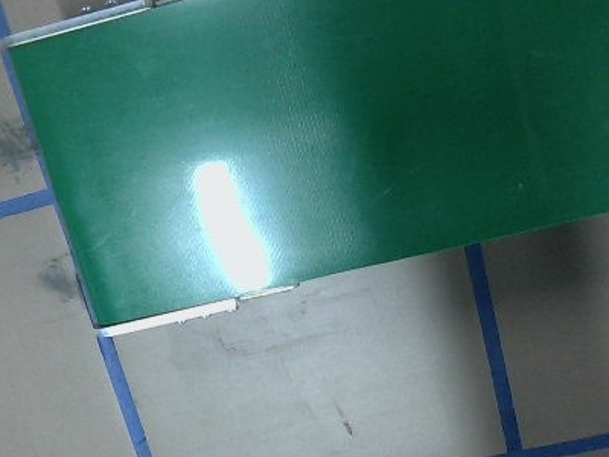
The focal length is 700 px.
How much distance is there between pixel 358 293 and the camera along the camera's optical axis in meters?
0.440

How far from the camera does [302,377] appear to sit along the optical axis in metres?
0.455

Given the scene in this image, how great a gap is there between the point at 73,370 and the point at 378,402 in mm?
201

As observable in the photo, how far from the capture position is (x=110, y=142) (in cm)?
36.2

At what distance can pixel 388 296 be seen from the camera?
439mm

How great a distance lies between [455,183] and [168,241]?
0.497 feet

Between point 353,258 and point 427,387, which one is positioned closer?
point 353,258

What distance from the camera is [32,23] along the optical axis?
1.380 feet

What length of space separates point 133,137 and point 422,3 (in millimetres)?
158

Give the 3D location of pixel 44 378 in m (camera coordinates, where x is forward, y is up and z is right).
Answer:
(0.470, -0.099, -0.171)

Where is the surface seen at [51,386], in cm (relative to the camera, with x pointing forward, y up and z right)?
(47.1, -10.4, -16.8)

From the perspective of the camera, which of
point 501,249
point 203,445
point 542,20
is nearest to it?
point 542,20

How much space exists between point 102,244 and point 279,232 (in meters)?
0.094

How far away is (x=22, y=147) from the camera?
43.7cm

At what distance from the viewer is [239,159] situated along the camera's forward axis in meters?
0.359

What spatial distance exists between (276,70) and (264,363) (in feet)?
0.645

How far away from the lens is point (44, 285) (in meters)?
0.456

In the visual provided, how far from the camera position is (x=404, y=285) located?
43.6 centimetres

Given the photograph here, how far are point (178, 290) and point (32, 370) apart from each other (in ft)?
0.522

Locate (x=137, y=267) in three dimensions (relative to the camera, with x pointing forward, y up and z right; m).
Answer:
(0.375, -0.021, -0.088)

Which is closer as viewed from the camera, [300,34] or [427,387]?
[300,34]

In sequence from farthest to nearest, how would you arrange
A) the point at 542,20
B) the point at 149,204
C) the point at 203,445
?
the point at 203,445 > the point at 149,204 > the point at 542,20
